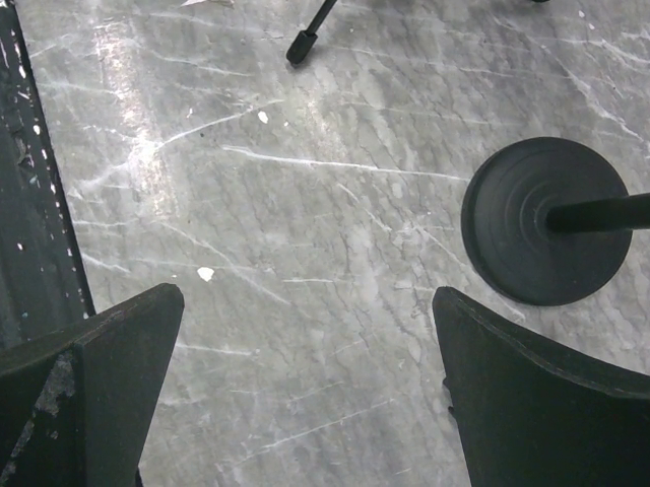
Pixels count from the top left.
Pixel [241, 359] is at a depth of 279 mm.
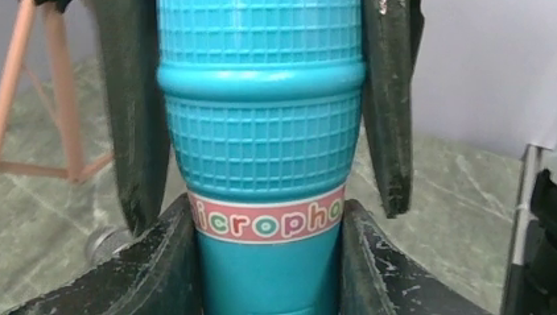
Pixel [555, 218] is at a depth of 514 mm.
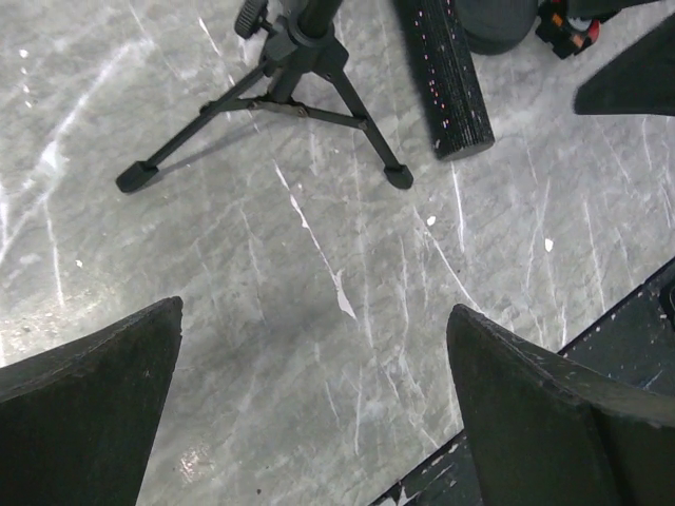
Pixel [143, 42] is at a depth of 269 mm.
